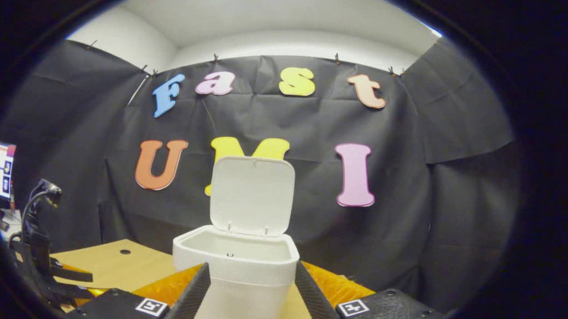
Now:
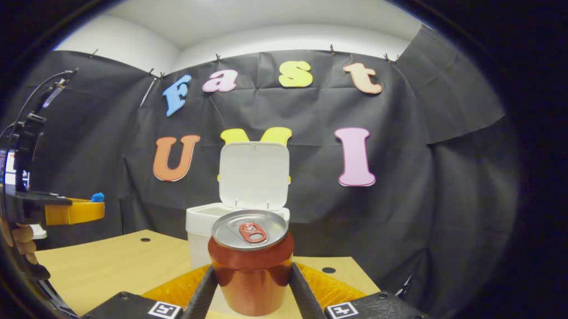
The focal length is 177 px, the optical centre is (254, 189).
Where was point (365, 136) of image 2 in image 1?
[366, 153]
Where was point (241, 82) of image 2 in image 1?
[237, 86]
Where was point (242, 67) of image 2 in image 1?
[240, 70]
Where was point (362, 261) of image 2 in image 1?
[356, 278]
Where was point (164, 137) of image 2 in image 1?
[149, 140]
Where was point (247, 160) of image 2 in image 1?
[245, 178]
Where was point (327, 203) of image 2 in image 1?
[323, 222]
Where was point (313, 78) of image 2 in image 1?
[315, 87]
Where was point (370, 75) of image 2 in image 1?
[374, 89]
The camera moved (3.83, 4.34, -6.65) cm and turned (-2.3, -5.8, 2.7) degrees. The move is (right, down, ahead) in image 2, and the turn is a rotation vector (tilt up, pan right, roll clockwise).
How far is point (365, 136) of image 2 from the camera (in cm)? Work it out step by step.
In image 1: (366, 153)
Lens distortion: too large to triangulate
Depth by eye: about 63.5 cm
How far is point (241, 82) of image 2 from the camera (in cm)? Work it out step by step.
In image 1: (237, 86)
Lens distortion: too large to triangulate
Depth by eye: about 85.4 cm
